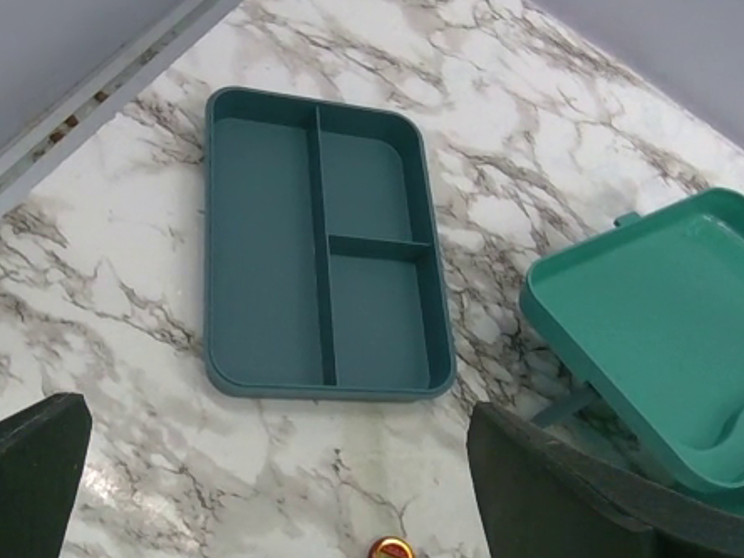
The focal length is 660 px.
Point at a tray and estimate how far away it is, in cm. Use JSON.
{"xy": [325, 304], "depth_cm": 42.2}
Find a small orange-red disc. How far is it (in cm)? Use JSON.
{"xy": [389, 555], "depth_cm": 37.2}
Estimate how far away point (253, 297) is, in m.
0.42
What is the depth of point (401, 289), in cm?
45.2
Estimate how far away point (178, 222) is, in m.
0.42
